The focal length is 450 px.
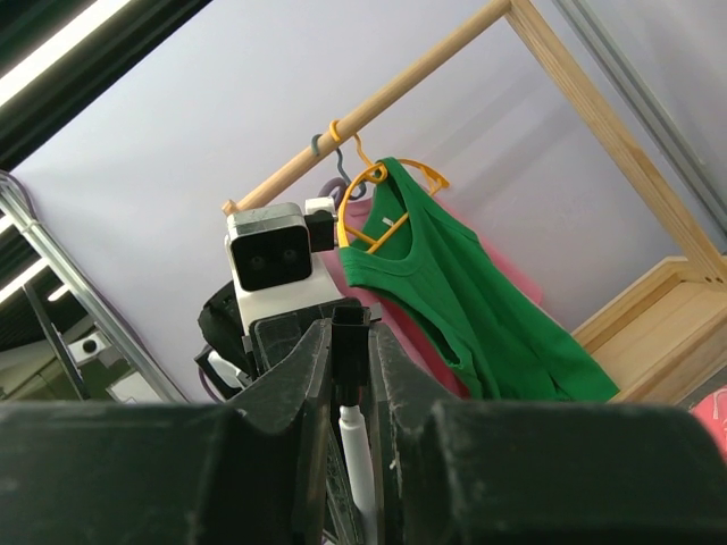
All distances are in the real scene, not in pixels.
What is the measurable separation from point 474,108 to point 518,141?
103 mm

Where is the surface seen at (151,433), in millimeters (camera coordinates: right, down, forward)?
(-15, 12, 33)

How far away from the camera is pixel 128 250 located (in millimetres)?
820

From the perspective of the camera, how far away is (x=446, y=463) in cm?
3.8

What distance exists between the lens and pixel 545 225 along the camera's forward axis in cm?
83.5

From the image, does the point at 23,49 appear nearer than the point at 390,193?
No

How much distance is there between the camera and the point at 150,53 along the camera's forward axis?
0.80 metres

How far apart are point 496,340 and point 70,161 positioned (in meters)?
0.81

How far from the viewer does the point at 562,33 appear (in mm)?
814

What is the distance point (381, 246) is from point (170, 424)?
0.55m

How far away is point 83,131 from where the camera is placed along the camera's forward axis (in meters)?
0.80

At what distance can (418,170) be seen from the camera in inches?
31.55

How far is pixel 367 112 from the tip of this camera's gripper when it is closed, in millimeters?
554

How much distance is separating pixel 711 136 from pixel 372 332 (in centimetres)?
90.3

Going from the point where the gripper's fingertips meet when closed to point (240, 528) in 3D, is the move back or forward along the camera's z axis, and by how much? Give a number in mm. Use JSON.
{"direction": "back", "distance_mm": 103}

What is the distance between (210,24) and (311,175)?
0.33 m

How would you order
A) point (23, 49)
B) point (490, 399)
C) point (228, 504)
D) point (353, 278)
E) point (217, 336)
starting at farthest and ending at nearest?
point (23, 49) > point (490, 399) > point (353, 278) > point (217, 336) > point (228, 504)

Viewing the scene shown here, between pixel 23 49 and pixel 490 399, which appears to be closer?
pixel 490 399

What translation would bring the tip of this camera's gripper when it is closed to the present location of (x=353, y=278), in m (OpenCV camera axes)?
(-0.002, -0.017, 0.358)

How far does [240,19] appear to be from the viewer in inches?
31.26

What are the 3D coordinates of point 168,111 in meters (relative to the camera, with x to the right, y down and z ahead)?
(-0.342, -0.301, 0.803)

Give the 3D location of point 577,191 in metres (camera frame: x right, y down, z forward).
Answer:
(0.413, -0.162, 0.832)

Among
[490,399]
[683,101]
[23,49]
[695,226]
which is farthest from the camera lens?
[23,49]

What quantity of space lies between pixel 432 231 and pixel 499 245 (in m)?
0.23

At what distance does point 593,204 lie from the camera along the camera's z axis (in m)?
0.83

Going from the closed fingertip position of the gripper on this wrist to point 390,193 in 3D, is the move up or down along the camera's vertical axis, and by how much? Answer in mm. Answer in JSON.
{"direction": "up", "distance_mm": 143}
